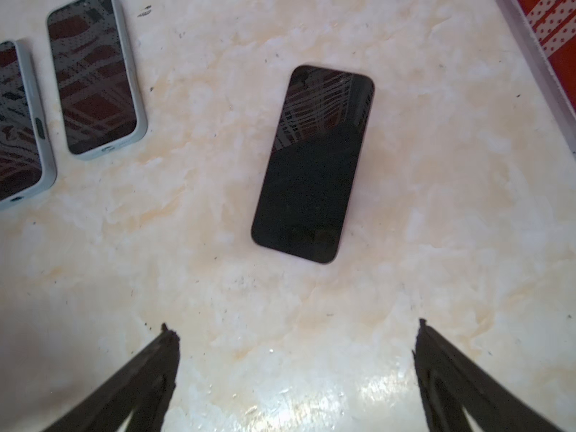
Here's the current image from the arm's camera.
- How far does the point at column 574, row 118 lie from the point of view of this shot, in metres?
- I'd say 0.176 m.
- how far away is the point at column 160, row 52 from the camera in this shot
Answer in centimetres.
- Maybe 23.2 cm.
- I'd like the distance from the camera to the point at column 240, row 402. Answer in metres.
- The depth is 0.187 m.
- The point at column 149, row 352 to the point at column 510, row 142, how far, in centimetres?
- The distance is about 25.8 cm.
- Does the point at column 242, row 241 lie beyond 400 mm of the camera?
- no
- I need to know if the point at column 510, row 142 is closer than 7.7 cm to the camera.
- no
